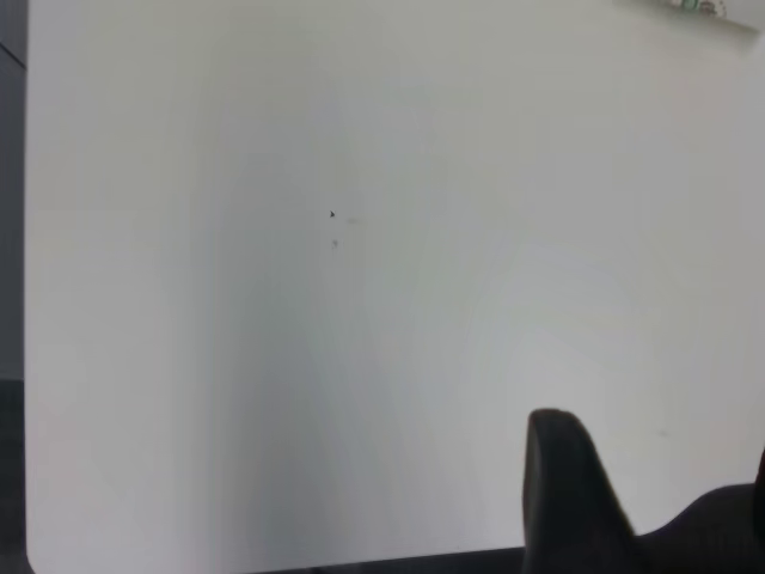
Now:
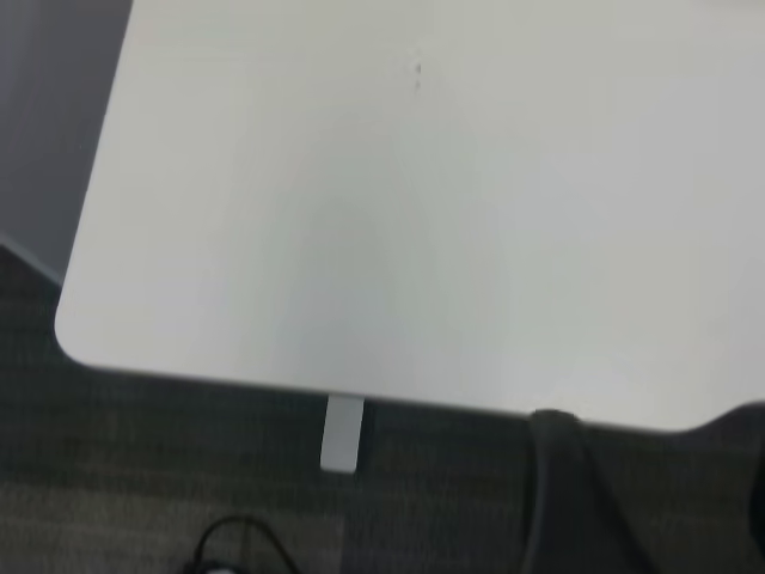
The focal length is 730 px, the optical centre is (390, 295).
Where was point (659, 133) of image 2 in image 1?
[580, 235]
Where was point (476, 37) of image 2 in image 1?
[382, 167]
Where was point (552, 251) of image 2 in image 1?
[500, 380]
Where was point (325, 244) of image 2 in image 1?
[278, 418]
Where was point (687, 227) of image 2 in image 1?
[624, 329]
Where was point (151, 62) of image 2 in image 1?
[58, 261]
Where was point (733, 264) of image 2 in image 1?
[674, 358]
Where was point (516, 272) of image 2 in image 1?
[470, 408]
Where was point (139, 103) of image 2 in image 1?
[57, 308]
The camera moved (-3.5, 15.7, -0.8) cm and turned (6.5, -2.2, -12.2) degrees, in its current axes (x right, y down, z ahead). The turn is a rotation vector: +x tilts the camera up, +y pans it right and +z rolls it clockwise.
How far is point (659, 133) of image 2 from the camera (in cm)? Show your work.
In image 1: (580, 235)
Lens distortion: small
Without the rotation = (580, 235) rotated by (-6.5, 2.2, 12.2) degrees = (610, 362)
Parallax in y = 362 - 133 = 229 px
Pixels from centre = 362 - 295 = 67 px
Depth = (focal length * move down - pixels from centre * move ahead) / parallax = (730 * 15.7 - 67 * (-0.8)) / 229 = (11461 - (-53.6)) / 229 = 11514.6 / 229 = 50.3 cm
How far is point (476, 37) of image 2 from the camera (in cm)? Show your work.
In image 1: (382, 167)
Lens distortion: small
Without the rotation = (382, 167) rotated by (-6.5, 2.2, 12.2) degrees = (428, 255)
Parallax in y = 255 - 37 = 218 px
Pixels from centre = 255 - 295 = -40 px
Depth = (focal length * move down - pixels from centre * move ahead) / parallax = (730 * 15.7 - (-40) * (-0.8)) / 218 = (11461 - 32) / 218 = 11429 / 218 = 52.4 cm
